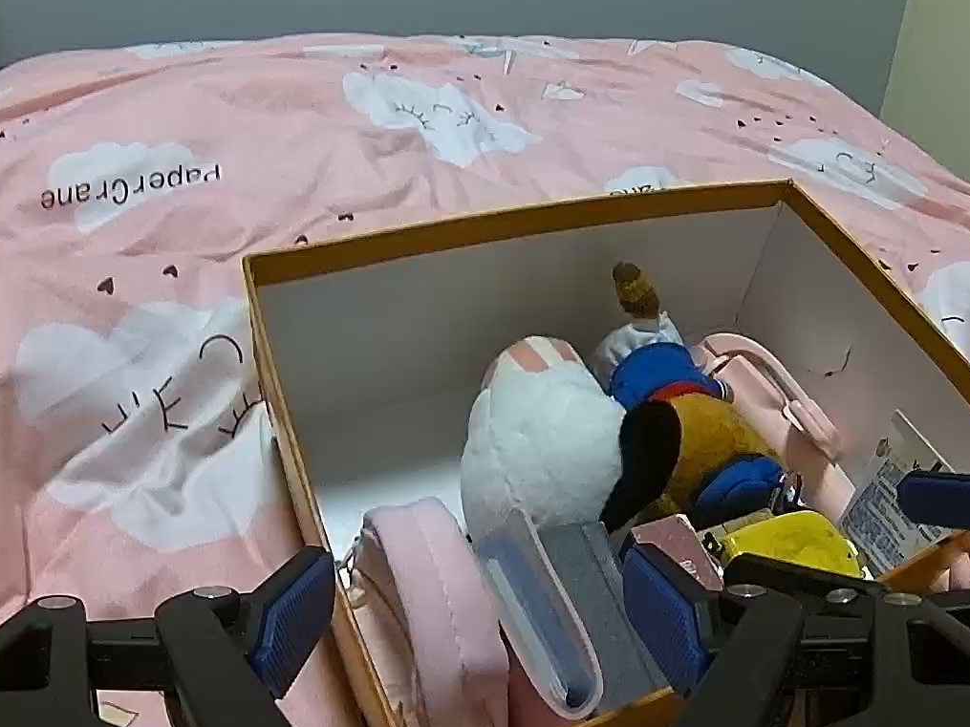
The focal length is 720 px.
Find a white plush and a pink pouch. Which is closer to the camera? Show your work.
White plush: pixel (540, 448), depth ≈ 28.1 cm
Pink pouch: pixel (419, 595), depth ≈ 18.5 cm
Compare the depths: 18.5 < 28.1
Closer: pink pouch
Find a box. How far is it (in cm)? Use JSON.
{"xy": [376, 336], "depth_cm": 34.5}
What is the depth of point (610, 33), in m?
2.038
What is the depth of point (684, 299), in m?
0.420
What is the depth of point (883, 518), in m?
0.267
